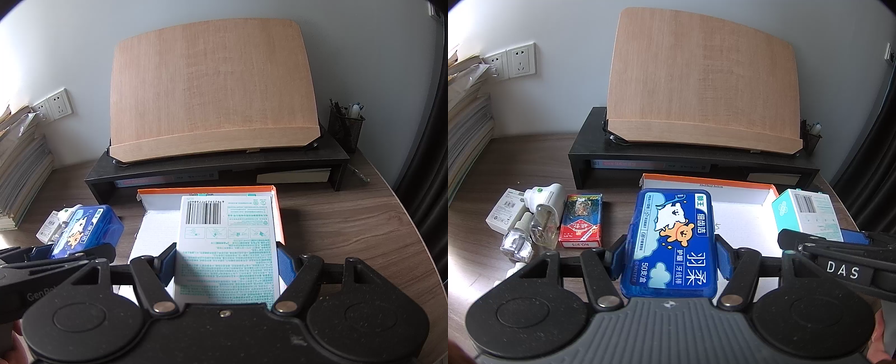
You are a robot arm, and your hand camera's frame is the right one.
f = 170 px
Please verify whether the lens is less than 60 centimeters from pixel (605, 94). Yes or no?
yes
